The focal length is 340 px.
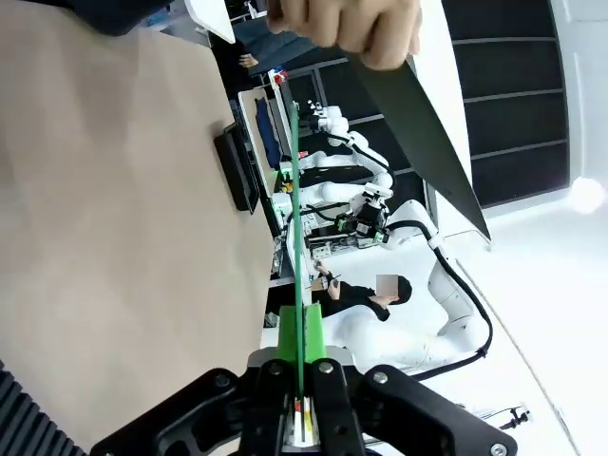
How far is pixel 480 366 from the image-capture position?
2.697 metres

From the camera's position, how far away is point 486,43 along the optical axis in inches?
151.87

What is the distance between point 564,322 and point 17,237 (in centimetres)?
396.6

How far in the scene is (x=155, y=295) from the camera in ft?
1.076

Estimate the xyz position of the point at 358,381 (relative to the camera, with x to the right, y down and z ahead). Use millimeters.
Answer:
(18, 47, 102)

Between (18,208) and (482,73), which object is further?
(482,73)

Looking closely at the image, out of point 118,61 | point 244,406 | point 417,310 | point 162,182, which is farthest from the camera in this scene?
point 417,310

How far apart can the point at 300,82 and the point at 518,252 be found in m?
3.674

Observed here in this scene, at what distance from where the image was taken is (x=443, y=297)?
3.220 ft

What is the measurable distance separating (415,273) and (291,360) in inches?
177.12

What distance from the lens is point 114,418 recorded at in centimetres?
20.9

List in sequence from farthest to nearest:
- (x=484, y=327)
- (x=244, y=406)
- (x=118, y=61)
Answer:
(x=484, y=327) → (x=118, y=61) → (x=244, y=406)

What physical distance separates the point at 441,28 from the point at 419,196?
98.64 inches

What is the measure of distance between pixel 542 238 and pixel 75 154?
518.2 centimetres

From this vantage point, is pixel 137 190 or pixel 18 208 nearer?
pixel 18 208

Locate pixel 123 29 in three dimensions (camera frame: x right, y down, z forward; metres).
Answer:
(-0.210, -0.237, 0.314)

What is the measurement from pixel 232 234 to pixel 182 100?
262 mm

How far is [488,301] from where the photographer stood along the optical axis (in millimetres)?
3403

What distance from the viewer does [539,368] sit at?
95.49 inches

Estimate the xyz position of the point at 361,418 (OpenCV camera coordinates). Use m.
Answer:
(0.018, 0.059, 0.098)

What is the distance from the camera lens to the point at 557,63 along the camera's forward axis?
3.884 metres

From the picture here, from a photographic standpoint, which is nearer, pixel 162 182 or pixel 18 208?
pixel 18 208

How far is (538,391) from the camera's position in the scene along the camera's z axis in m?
2.224
